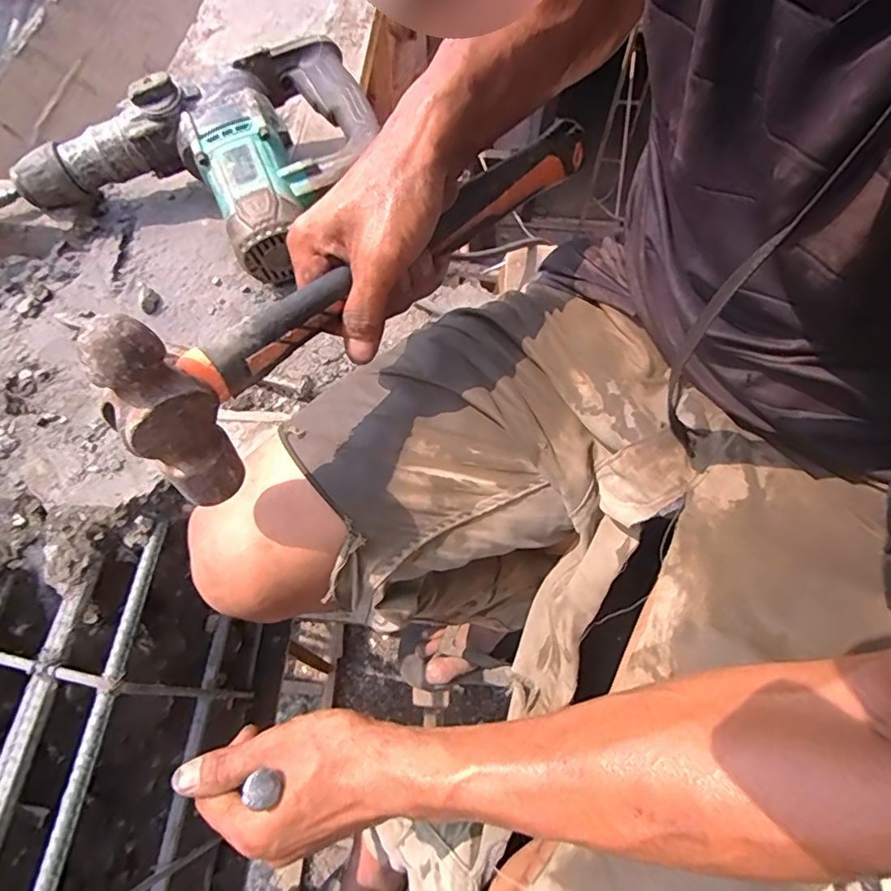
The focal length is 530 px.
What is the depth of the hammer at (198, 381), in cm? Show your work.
Opposite edges: (83, 365), (583, 152)
True size across the line of sight ≈ 33.1 cm
Size in the image = sqrt((583 - 83)^2 + (365 - 152)^2) = 543 px
Depth = focal length * true size / size in the image = 530 * 33.1 / 543 = 32.3 cm
